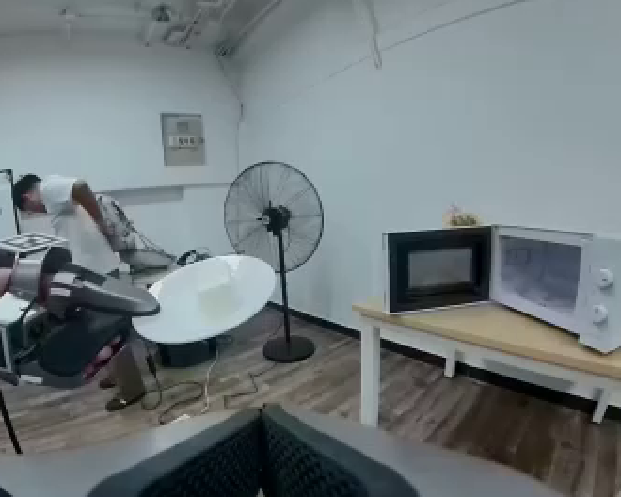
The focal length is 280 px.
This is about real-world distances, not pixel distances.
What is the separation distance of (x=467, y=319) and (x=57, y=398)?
2330 mm

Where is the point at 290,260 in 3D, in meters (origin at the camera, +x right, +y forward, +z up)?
(-0.136, 1.986, -0.085)

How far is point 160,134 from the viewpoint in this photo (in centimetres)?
238.6

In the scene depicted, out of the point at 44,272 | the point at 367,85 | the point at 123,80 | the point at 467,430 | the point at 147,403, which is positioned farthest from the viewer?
the point at 123,80

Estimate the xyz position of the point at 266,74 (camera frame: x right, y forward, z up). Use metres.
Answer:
(-0.377, 2.487, 1.674)

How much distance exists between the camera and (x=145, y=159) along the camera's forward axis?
2.310 metres

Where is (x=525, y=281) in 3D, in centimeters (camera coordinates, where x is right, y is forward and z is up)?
(73.2, 87.1, -10.2)

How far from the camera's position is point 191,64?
8.252ft

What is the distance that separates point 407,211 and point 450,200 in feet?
0.926

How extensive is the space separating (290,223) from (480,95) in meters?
1.371

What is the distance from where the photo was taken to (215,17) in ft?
7.173

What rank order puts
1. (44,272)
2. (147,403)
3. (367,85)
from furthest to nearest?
1. (367,85)
2. (147,403)
3. (44,272)

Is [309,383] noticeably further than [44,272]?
Yes

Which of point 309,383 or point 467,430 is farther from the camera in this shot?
point 309,383

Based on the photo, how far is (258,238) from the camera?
1.917 metres

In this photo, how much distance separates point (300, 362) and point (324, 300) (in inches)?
24.66

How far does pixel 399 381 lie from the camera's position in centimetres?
164.2

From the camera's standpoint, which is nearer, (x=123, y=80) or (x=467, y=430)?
(x=467, y=430)

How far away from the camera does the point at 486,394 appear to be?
1401mm

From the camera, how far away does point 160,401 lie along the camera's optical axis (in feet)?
4.699

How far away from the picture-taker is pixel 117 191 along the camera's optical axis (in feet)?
7.113

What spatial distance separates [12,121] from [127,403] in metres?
2.481

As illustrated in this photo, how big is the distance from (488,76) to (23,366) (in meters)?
1.931
